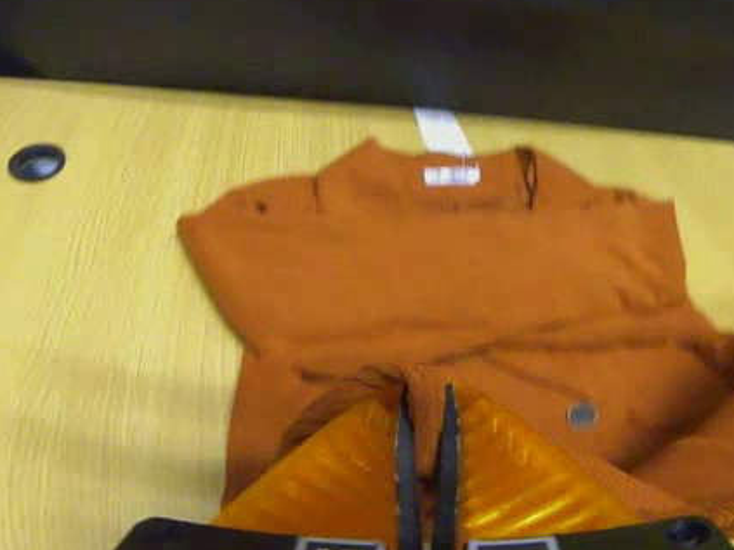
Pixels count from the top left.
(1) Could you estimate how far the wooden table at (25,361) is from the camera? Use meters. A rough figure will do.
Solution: roughly 0.31 meters
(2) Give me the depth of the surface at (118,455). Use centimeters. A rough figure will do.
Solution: roughly 29 centimeters
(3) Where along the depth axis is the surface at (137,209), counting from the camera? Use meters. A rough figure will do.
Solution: roughly 0.41 meters
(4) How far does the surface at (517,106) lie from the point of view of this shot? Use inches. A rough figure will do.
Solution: roughly 20 inches
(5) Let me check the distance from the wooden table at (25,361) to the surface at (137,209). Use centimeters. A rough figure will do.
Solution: roughly 17 centimeters
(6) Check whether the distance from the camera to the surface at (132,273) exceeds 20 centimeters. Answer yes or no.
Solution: yes
